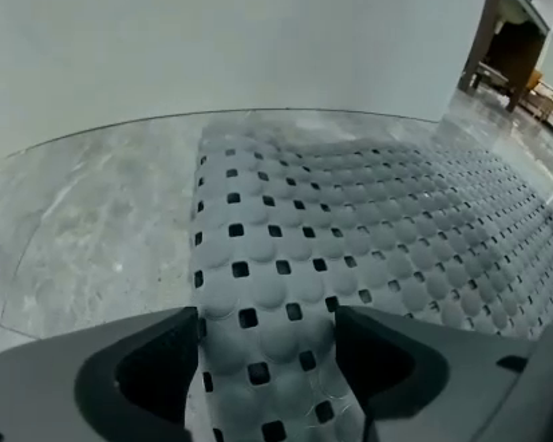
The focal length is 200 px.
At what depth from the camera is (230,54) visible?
0.252m

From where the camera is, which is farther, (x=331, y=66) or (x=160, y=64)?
(x=331, y=66)

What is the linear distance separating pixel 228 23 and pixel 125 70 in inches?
7.17

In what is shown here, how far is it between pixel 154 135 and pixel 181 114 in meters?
0.077

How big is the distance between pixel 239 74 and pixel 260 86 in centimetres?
4.1

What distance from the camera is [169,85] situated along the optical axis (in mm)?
272

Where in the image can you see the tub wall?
[200, 4]

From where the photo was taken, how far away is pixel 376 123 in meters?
0.324

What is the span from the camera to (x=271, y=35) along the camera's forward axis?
23.6cm

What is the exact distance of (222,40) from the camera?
9.20 inches

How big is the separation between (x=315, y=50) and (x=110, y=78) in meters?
0.342

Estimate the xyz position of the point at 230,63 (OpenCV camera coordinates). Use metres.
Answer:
(-0.071, -0.247, 0.264)

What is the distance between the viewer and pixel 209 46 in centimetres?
23.6

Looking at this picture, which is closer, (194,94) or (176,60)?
(176,60)

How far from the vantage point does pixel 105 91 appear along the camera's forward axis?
0.814 ft

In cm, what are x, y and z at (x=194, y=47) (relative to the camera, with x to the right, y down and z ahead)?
(-12.2, -26.1, 23.4)

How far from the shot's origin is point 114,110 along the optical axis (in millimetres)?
281
